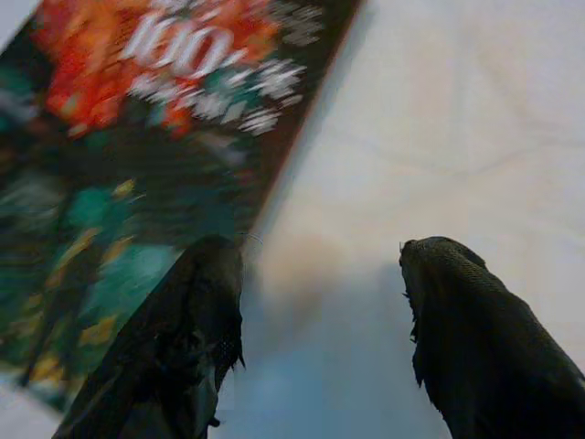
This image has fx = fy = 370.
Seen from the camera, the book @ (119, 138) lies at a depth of 15 cm.
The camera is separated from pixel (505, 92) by 15 cm.
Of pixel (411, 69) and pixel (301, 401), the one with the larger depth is pixel (411, 69).
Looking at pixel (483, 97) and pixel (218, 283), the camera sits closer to pixel (218, 283).
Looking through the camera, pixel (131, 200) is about 14 cm away.
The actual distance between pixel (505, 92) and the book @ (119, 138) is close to 16 cm.
